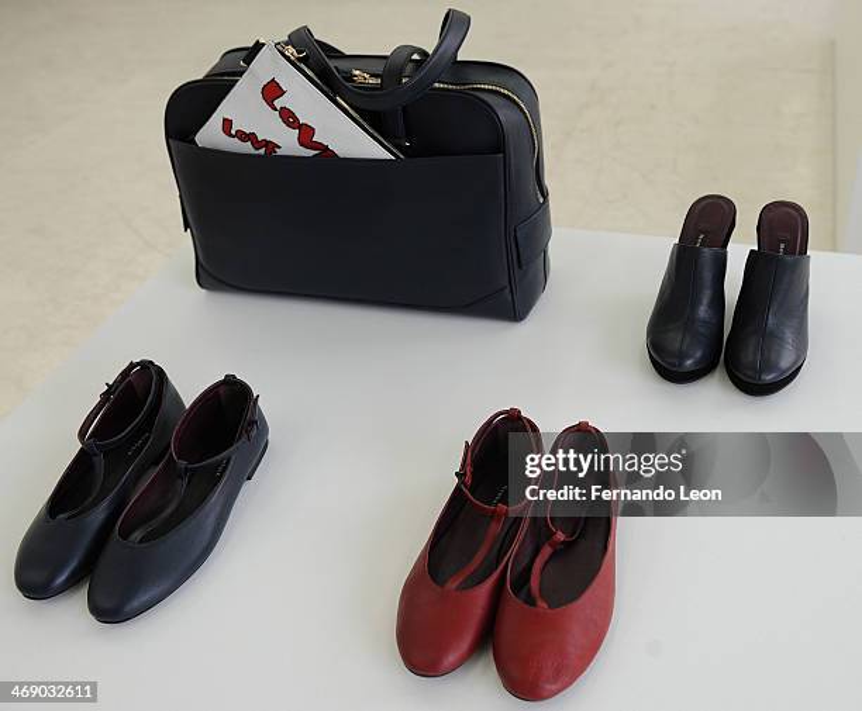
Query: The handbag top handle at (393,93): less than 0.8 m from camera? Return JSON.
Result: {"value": false}
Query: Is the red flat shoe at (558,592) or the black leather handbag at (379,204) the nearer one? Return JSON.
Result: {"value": "red flat shoe"}
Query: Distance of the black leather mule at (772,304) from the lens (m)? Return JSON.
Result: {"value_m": 1.44}
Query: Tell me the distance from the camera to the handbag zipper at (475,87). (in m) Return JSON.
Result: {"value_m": 1.46}
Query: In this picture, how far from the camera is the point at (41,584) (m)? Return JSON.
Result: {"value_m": 1.30}
